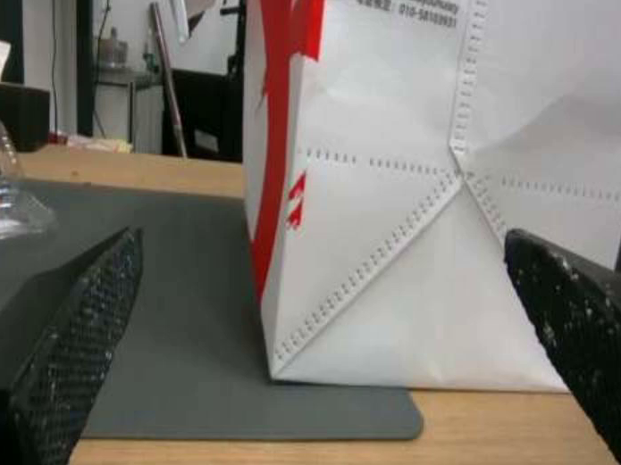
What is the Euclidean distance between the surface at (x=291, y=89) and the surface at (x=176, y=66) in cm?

273.3

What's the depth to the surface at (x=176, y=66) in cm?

270.7

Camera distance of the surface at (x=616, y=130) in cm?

23.6

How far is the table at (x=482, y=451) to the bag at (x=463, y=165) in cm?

10.6

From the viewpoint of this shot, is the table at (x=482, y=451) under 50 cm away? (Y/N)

Y.

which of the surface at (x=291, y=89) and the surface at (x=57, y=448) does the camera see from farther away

surface at (x=291, y=89)

